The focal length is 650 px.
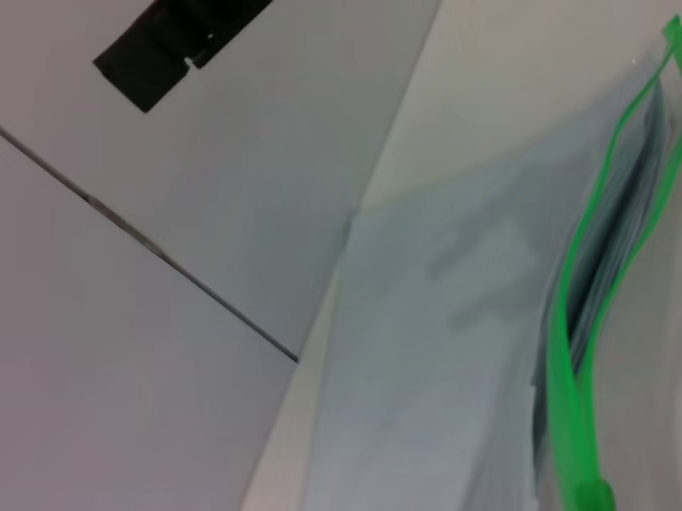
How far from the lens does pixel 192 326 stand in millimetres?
352

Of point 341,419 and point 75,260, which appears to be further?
point 341,419

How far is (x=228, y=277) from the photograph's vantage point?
0.372 m

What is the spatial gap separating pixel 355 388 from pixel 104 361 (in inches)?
5.54

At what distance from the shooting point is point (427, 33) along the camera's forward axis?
52.2 cm

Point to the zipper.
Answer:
(573, 431)

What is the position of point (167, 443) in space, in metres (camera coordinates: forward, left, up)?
(0.342, 0.087, -0.097)

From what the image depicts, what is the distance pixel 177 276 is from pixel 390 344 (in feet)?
0.422

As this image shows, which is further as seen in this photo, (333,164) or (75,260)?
(333,164)

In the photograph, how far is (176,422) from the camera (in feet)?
1.130

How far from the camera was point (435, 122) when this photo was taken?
1.513ft

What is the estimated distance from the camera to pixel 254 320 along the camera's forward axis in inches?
15.10

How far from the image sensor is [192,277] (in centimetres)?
35.4

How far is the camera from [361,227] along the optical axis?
0.443 meters

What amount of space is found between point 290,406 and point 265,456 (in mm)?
32

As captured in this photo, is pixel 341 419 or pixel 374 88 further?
pixel 374 88

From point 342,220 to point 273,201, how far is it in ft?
0.206

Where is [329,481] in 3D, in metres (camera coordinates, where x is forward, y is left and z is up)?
(0.357, 0.002, -0.123)
